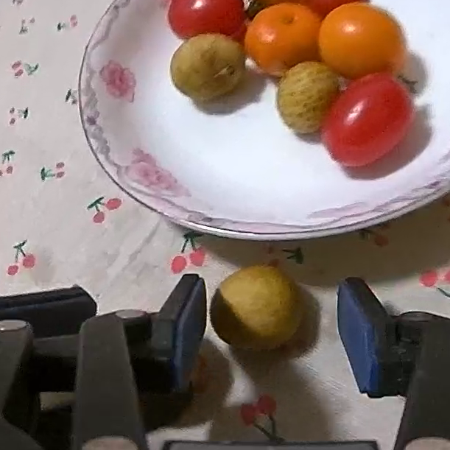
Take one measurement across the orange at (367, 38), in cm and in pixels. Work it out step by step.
Actual size ≈ 3.3 cm
Opposite edges: (318, 45), (403, 34)
Apparent size = √((403 - 318)² + (45 - 34)²) = 86 px
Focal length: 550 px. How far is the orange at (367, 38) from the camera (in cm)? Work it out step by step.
Distance from the camera = focal length · actual size / apparent size = 550 · 3.3 / 86 = 21.1 cm
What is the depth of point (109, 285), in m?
0.202
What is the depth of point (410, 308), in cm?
17.5
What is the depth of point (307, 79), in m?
0.202
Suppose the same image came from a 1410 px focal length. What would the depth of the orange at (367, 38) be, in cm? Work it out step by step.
Distance from the camera = focal length · actual size / apparent size = 1410 · 3.3 / 86 = 54.1 cm
